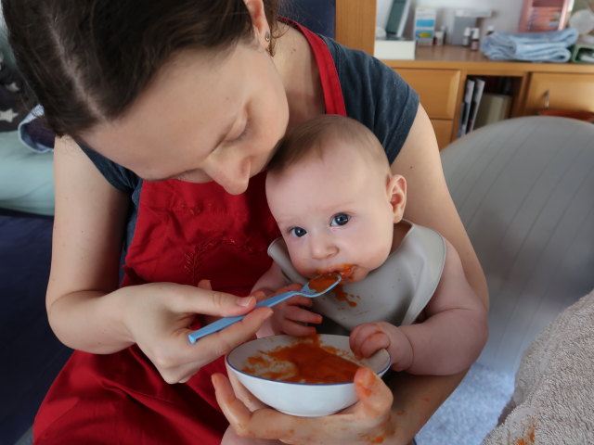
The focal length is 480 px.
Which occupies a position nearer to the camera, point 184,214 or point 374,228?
point 374,228

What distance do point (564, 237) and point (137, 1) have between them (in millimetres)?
1003

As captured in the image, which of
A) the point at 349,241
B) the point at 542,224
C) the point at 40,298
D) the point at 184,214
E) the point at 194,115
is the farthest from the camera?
the point at 40,298

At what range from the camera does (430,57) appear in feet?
8.36

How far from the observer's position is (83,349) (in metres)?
0.87

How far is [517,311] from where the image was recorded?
45.5 inches

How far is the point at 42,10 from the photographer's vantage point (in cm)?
50

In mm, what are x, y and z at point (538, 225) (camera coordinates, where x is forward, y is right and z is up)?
(1109, 560, -8)

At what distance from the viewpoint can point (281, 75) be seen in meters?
0.86

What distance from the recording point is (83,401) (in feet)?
2.78

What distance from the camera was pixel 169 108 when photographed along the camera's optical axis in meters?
0.51

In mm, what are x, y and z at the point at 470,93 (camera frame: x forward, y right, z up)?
(2572, 930, 695)

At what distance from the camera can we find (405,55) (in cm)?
250

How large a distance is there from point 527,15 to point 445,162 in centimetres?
169

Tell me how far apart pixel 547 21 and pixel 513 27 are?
0.98 feet

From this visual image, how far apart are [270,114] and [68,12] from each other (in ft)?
0.83

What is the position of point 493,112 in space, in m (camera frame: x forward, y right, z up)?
(2.66, 1.09, 0.61)

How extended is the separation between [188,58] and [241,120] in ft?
0.32

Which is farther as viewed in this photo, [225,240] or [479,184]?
[479,184]

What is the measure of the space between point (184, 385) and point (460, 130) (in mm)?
2324

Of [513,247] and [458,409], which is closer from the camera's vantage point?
[513,247]

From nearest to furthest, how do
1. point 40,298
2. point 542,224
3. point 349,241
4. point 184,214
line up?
point 349,241, point 184,214, point 542,224, point 40,298

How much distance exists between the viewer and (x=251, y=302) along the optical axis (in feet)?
2.03
